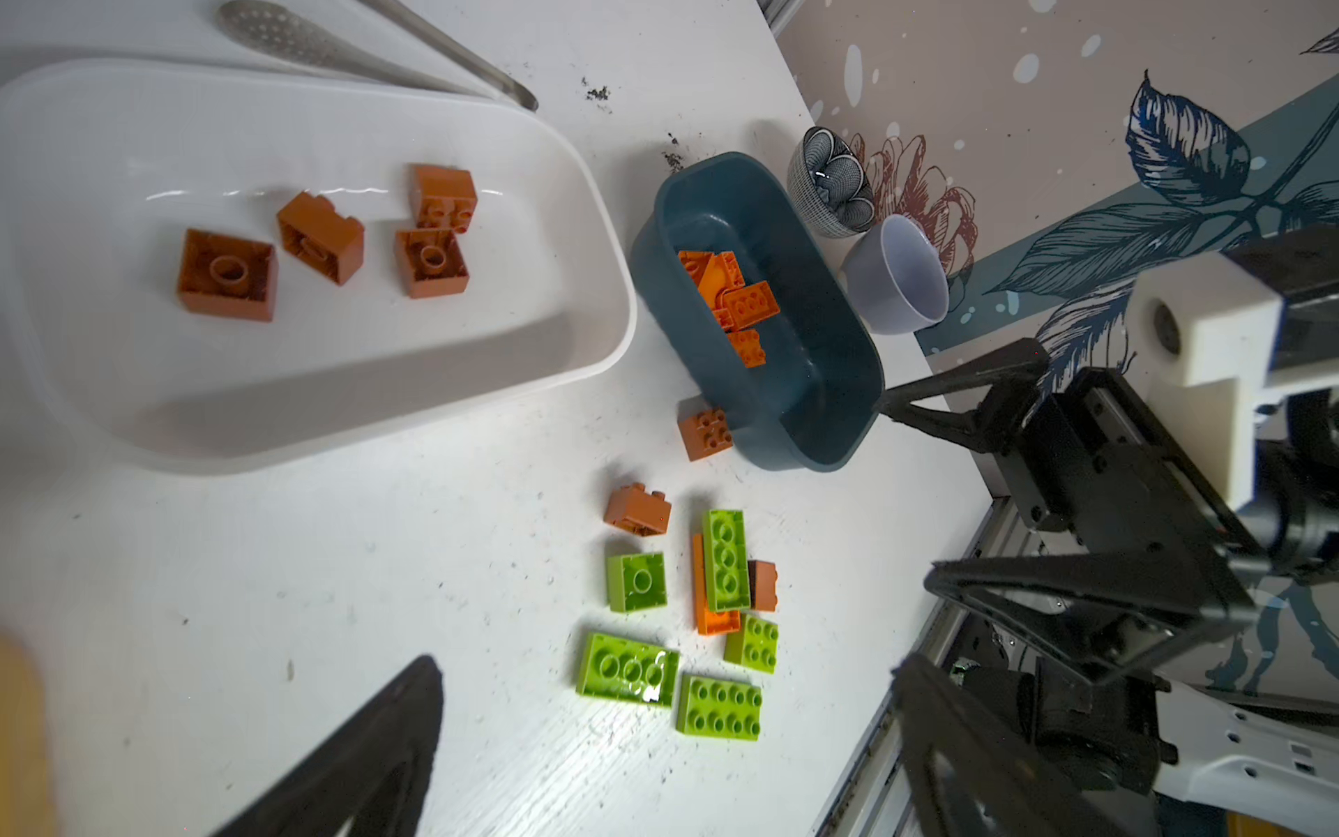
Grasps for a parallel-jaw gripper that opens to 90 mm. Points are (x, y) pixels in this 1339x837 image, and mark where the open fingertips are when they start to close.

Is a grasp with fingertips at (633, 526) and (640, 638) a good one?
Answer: No

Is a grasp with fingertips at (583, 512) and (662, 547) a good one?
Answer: No

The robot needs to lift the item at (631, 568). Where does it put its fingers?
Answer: [[580, 591], [674, 581]]

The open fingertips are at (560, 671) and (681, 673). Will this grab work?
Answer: Yes

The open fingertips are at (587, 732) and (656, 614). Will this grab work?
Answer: No

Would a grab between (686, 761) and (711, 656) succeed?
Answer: Yes

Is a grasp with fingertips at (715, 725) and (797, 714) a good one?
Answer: No

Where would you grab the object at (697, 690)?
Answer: [[708, 658], [711, 756]]

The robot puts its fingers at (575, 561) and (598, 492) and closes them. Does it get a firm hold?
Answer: No

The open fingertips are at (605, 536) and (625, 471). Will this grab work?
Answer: Yes

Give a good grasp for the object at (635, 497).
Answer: [[623, 545], [640, 476]]

